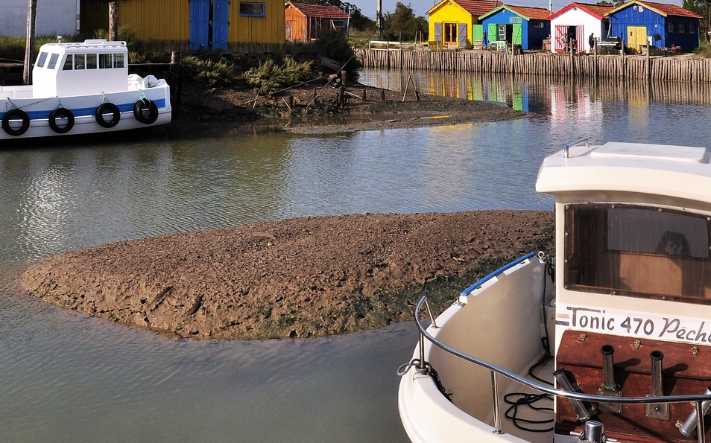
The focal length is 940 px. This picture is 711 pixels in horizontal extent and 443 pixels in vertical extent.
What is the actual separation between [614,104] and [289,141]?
723 inches

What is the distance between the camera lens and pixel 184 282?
32.3ft

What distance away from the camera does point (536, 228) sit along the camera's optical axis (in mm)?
12532

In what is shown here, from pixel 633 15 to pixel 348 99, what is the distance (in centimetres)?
3311

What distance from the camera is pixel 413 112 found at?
103 feet

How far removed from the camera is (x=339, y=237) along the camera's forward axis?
11.3m

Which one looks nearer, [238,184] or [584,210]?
[584,210]

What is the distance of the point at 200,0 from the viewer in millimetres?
32858

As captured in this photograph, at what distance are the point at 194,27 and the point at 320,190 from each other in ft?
58.6

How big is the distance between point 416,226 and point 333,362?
3841 millimetres

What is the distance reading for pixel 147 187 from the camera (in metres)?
17.4

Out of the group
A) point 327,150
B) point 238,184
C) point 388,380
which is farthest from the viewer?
point 327,150

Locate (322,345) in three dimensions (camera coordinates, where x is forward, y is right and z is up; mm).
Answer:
(8980, -319, -1171)

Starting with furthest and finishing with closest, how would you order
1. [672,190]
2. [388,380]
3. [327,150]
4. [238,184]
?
1. [327,150]
2. [238,184]
3. [388,380]
4. [672,190]

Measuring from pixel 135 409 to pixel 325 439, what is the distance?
159 cm

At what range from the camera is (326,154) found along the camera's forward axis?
22106mm

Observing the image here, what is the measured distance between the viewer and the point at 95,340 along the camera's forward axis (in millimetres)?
8993

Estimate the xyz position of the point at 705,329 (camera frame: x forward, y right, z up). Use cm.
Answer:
(551, 200, -61)

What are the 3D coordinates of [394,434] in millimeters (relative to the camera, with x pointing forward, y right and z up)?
(7313, 296, -1629)

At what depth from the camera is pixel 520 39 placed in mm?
63646

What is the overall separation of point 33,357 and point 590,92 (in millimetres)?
39160

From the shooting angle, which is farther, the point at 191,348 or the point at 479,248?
the point at 479,248
